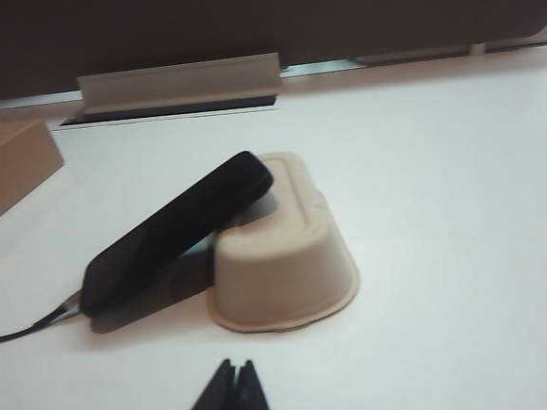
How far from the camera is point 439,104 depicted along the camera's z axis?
1.861ft

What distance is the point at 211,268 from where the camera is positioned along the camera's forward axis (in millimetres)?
355

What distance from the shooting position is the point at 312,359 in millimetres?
263

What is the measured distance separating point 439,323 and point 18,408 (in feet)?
0.885

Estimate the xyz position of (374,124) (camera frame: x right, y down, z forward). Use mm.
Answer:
(129, -102, 544)

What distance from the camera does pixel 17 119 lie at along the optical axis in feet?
2.713

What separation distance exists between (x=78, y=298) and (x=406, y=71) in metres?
0.593

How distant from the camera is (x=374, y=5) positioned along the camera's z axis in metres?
0.679

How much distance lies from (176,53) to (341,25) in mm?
291

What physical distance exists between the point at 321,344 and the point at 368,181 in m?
0.205

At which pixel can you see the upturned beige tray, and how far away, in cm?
(289, 260), 27.8 cm

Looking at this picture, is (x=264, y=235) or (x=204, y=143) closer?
(x=264, y=235)

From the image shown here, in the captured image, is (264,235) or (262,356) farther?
(264,235)

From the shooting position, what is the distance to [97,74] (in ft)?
2.548

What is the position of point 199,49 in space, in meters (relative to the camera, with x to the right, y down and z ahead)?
(-0.129, -0.272, 0.758)

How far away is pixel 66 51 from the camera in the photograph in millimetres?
796

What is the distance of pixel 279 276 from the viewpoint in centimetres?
27.9

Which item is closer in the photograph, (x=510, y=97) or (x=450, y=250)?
(x=450, y=250)
